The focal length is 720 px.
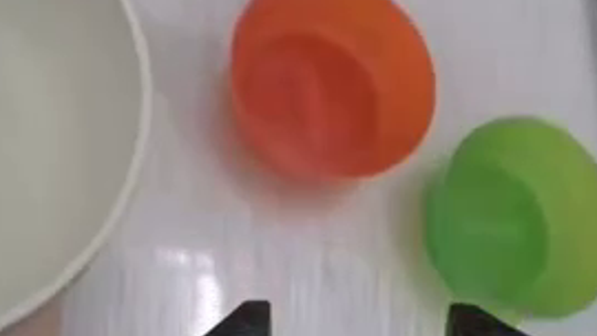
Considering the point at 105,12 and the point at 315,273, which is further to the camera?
the point at 315,273

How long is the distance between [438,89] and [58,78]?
28.7 cm

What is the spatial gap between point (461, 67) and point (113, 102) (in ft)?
1.007

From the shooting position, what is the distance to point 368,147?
1.402ft

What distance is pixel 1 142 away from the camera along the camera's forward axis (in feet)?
0.855

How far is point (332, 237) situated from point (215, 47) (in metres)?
0.135

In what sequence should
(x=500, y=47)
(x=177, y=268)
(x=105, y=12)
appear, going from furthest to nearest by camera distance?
(x=500, y=47) > (x=177, y=268) > (x=105, y=12)

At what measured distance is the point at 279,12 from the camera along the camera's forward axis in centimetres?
42.4

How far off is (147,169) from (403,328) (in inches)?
6.98

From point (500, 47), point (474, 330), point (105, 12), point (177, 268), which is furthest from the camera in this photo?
point (500, 47)

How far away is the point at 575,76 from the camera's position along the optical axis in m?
0.524

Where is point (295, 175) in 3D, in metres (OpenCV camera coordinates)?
(-0.002, 0.005, 0.393)

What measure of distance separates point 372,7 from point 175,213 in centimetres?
16.8

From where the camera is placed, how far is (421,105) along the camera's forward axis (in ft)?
1.377

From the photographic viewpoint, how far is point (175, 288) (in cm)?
38.4

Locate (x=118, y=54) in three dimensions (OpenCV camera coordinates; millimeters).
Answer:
(-60, -38, 241)

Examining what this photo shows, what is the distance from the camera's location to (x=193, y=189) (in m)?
0.404

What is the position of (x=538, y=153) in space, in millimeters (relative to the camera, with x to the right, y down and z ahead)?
(149, -8, 445)

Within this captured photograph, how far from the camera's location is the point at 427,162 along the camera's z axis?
0.463 m

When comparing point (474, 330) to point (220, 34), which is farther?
point (220, 34)

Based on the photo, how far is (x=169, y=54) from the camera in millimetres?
424

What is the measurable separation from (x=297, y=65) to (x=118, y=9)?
0.208m
